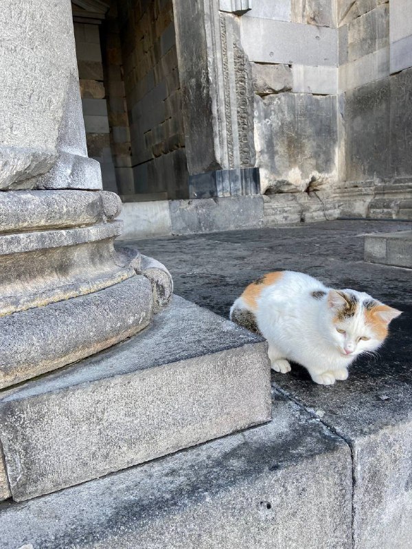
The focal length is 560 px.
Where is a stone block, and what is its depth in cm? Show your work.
Location: (368, 132)
Edge pixels: (364, 180), (371, 82)
Size in pixels = √((371 - 364)² + (180 - 82)²) = 98 px
Real size ≈ 69.7 cm
Depth = focal length · real size / size in pixels = 560 · 69.7 / 98 = 398.3 cm
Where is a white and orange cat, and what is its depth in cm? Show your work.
Location: (312, 322)
Edge pixels: (233, 305), (384, 340)
Size in pixels = √((384 - 233)² + (340 - 305)²) = 155 px
Real size ≈ 31.1 cm
Depth = focal length · real size / size in pixels = 560 · 31.1 / 155 = 112.4 cm
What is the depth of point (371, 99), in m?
3.888
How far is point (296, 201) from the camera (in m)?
4.127
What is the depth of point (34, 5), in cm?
100.0
